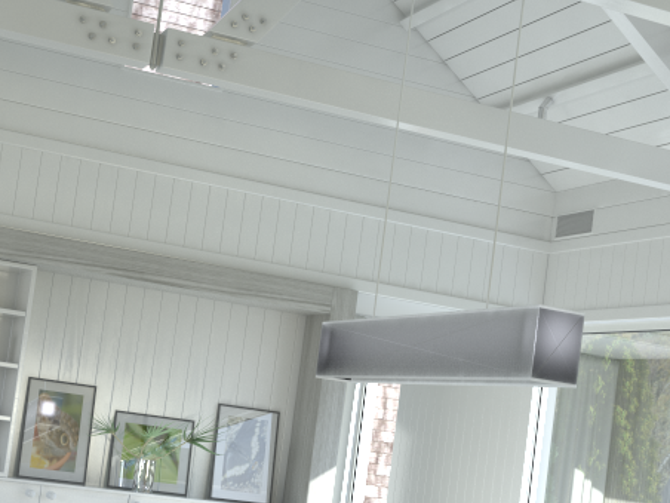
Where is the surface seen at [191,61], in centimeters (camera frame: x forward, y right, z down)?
(686, -75, -99)

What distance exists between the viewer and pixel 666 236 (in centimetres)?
922

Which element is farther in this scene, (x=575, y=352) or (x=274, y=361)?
(x=274, y=361)

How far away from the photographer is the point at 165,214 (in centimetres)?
914

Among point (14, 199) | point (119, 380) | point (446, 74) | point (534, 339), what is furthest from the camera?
point (446, 74)

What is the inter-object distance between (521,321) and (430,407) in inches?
268

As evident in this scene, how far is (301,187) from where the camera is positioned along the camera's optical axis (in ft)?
31.5

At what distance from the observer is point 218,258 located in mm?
9260

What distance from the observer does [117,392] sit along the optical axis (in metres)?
9.24

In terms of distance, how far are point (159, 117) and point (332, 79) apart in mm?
2317

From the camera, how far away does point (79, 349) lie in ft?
30.0

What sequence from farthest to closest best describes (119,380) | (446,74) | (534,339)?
(446,74)
(119,380)
(534,339)

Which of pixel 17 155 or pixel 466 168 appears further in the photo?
pixel 466 168

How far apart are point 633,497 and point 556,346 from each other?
181 inches

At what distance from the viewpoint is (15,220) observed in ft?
28.4

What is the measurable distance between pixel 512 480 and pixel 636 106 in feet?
10.2

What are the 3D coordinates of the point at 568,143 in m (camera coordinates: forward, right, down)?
(7.82, 1.35, -0.62)

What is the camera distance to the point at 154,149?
9144mm

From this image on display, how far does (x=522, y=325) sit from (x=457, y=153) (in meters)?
5.32

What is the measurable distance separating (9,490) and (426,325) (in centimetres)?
411

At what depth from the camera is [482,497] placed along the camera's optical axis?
10676mm

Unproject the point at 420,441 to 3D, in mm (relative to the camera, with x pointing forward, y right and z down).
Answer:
(11758, 764, 1709)
